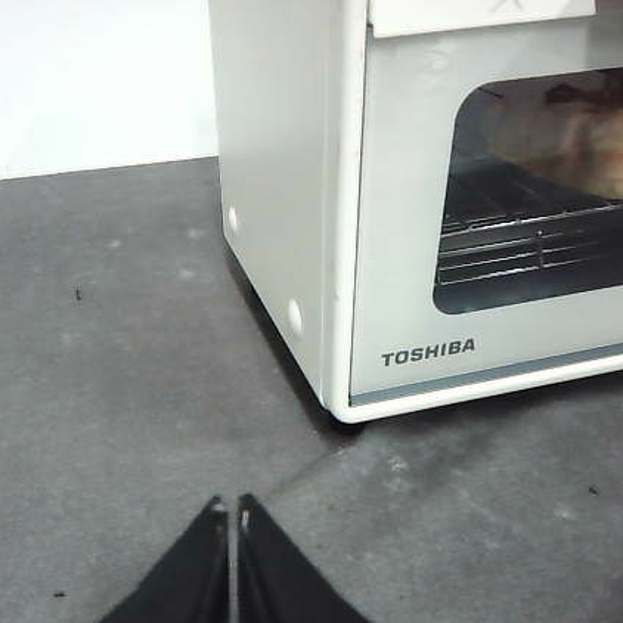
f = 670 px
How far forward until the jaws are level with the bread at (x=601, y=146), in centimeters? Approximately 18.2 cm.
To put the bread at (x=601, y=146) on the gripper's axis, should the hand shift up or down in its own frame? The gripper should go up.
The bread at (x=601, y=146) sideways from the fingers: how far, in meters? My estimate is 0.155 m to the right.
